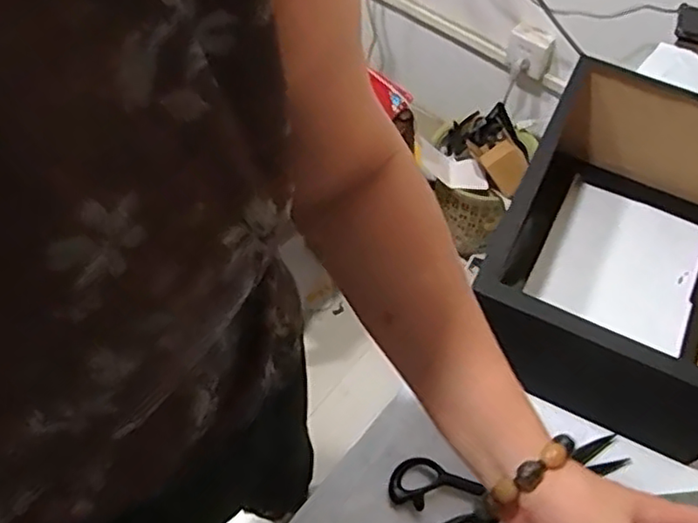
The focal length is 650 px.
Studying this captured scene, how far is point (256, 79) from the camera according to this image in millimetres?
236

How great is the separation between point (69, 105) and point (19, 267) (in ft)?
0.178

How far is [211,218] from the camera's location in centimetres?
25.3

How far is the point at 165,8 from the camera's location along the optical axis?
19.2 cm

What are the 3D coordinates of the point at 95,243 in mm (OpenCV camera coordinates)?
(-84, -6, 222)

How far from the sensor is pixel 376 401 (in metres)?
1.488

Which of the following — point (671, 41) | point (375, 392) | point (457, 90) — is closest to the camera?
point (671, 41)

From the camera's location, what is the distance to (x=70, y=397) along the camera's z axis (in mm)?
266

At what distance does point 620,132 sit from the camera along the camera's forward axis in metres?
0.781

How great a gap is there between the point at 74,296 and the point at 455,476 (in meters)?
0.478

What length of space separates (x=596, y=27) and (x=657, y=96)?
0.585 metres

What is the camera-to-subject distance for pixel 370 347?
59.58 inches

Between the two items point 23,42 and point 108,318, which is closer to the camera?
point 23,42

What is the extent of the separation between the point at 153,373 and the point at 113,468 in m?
0.092

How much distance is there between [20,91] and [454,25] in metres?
1.516

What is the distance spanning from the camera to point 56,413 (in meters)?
0.268

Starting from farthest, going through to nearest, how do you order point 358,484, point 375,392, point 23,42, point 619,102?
point 375,392 > point 619,102 > point 358,484 > point 23,42

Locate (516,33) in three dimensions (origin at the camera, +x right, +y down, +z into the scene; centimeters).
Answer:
(36.4, -49.3, 138.1)

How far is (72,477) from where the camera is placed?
1.032 feet

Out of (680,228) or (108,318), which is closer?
(108,318)

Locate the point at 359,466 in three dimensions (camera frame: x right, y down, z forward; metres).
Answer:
(0.010, 0.202, 0.637)
